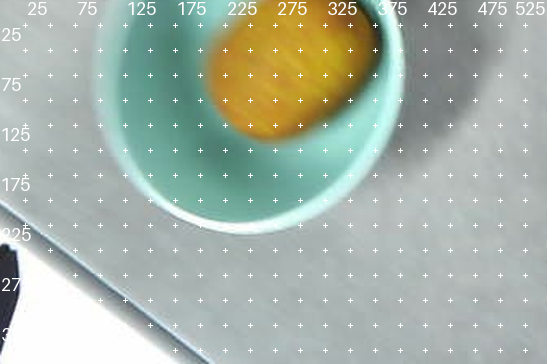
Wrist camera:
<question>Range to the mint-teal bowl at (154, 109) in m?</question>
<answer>0.305 m</answer>
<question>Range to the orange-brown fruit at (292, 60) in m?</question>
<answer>0.273 m</answer>
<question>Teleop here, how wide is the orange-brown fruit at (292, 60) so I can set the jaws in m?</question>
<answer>0.068 m</answer>
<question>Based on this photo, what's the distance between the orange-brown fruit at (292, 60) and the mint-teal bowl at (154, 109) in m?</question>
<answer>0.068 m</answer>
